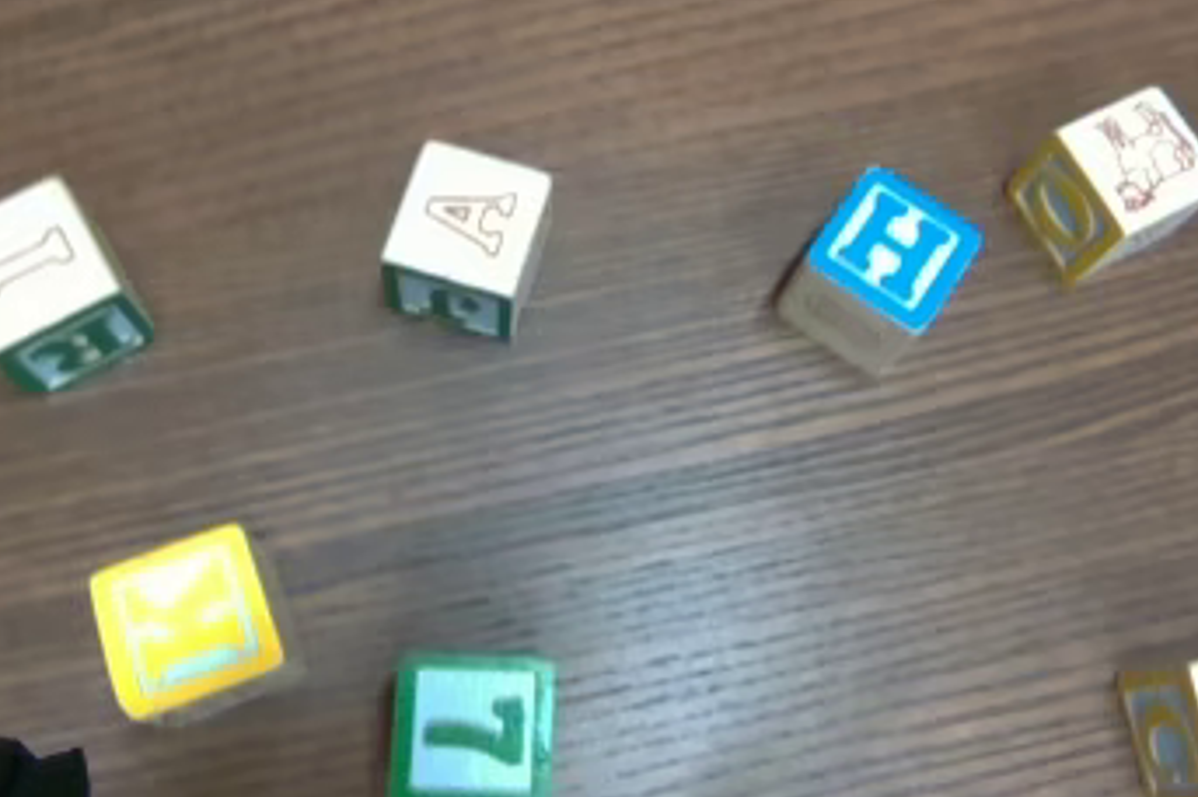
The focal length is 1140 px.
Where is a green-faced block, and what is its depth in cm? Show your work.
Pixel: (473, 718)
Edges: (395, 734), (548, 740)
Size in the image = √((548 − 395)² + (740 − 734)²) = 153 px
True size ≈ 2.9 cm
Distance from the camera = focal length × true size / size in the image = 1140 × 2.9 / 153 = 21.6 cm
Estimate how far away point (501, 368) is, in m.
0.27
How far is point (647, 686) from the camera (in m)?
0.25
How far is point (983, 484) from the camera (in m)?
0.27
